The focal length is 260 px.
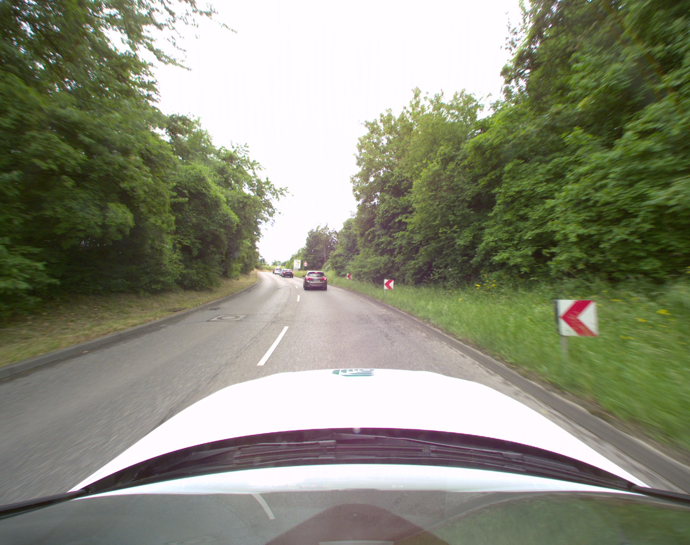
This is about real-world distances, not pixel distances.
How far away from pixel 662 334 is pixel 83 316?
11.9 m

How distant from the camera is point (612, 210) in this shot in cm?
501

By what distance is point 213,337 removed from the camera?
6020 mm

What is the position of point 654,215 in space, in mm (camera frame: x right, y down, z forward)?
(6488, -1161, 5496)

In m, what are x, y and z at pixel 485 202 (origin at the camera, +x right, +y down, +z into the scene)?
(5.55, -2.73, 10.52)

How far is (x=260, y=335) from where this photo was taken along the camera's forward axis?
631 centimetres

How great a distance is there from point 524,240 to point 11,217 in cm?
1256

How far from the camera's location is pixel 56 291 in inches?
289

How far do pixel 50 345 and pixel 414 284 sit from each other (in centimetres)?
1397

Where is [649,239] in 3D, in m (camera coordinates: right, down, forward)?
(5.55, -0.58, 4.78)

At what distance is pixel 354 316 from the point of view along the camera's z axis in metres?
8.73

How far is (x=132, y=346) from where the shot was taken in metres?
5.38

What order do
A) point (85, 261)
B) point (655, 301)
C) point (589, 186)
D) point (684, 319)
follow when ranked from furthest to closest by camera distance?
point (85, 261) → point (589, 186) → point (655, 301) → point (684, 319)

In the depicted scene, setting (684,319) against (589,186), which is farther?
(589,186)

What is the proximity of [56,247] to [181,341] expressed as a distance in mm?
6649

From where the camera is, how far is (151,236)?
875 cm

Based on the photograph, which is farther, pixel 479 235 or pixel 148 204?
pixel 479 235

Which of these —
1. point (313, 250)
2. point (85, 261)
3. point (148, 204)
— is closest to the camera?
point (148, 204)

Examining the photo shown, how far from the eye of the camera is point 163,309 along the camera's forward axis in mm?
9268

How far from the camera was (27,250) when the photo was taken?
5.43 m

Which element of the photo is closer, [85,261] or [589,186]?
[589,186]

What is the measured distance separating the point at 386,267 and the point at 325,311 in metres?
8.73

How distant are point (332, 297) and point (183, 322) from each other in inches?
315
